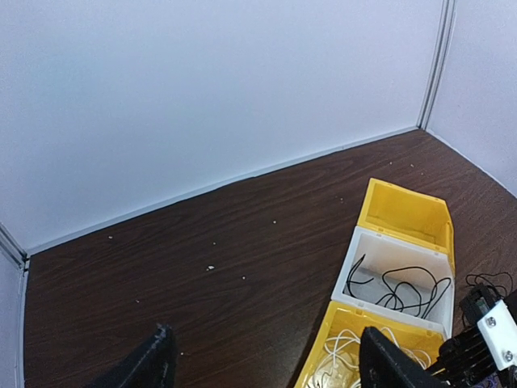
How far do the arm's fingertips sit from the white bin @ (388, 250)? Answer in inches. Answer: 12.3 inches.
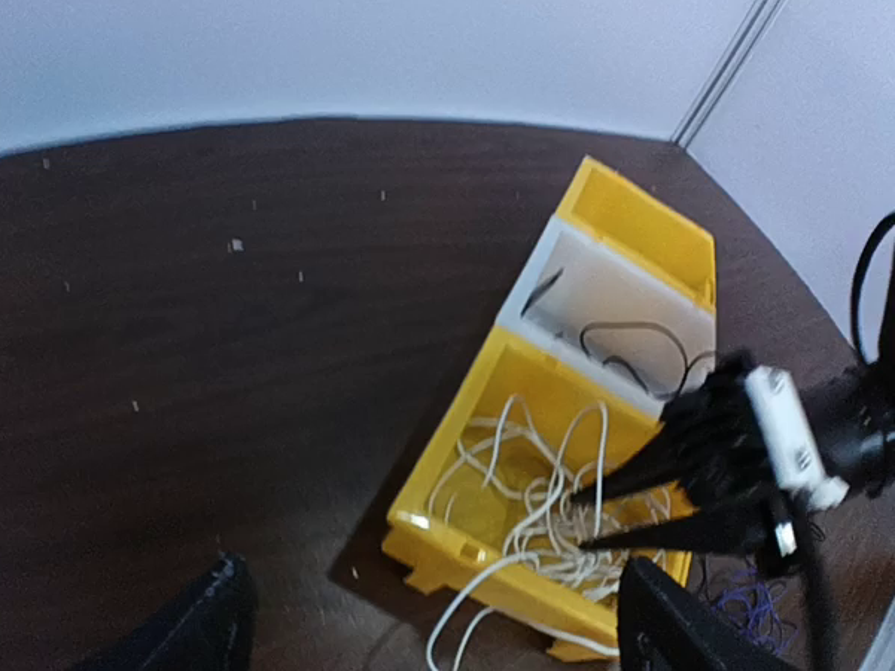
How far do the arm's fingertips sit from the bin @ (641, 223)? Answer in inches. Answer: 16.0 inches.
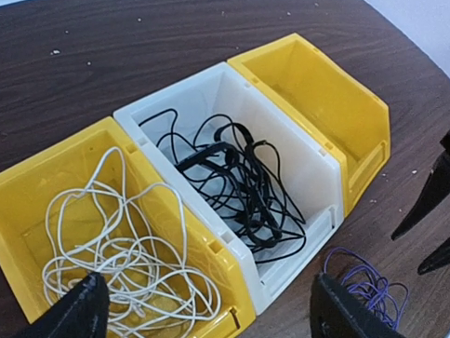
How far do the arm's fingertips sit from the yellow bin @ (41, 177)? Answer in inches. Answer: 6.3 inches.
